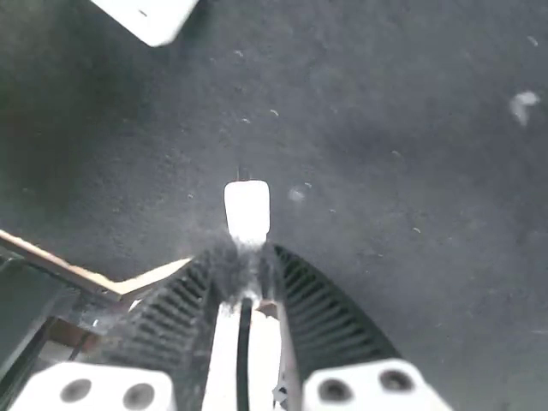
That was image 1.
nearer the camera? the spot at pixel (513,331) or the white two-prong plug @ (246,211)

the white two-prong plug @ (246,211)

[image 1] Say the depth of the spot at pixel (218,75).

0.177 metres

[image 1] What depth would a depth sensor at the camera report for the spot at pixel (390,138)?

0.186 metres

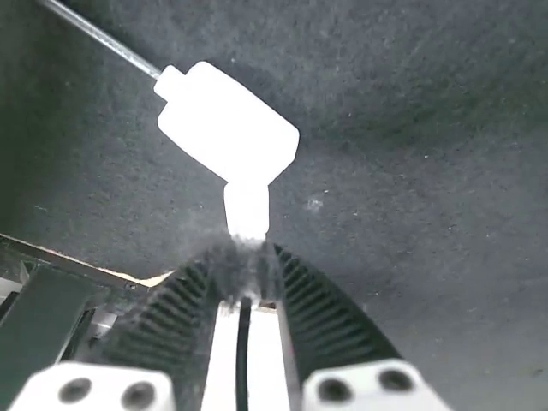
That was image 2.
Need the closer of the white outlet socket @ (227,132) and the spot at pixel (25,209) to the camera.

the white outlet socket @ (227,132)

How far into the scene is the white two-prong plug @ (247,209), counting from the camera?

0.128 metres

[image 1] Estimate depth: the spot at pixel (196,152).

0.195 metres

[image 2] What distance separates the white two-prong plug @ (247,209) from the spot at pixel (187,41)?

0.066 metres

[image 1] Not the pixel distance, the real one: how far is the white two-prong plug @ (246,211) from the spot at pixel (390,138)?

0.095 metres

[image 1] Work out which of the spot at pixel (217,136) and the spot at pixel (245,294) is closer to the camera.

the spot at pixel (245,294)

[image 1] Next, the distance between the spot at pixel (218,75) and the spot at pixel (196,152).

0.040 metres

